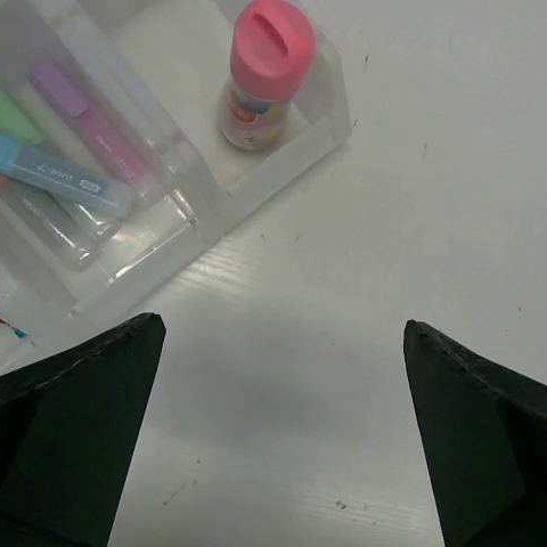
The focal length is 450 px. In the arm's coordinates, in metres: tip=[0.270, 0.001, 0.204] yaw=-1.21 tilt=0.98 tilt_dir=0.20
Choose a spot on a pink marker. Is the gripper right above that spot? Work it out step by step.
Pink marker: at (51, 80)
Going straight down, the gripper lands at: (232, 319)
Gap right in the image ≈ -0.126 m
Gap up in the image ≈ 0.160 m
Image right, in the arm's axes = (cos(yaw), sin(yaw)) = (cos(-1.21), sin(-1.21)) = (0.353, -0.936)
Image up, in the arm's axes = (-sin(yaw), cos(yaw)) = (0.936, 0.353)
Move = gap right × image right + gap up × image up = -0.126 × (0.353, -0.936) + 0.160 × (0.936, 0.353) = (0.105, 0.174) m
New position = tip + move = (0.270, 0.001) + (0.105, 0.174) = (0.375, 0.175) m
Length of the move = √(0.105² + 0.174²) = 0.203 m
Lined up (within 0.02 m)? 0.203 ≥ 0.02, so no
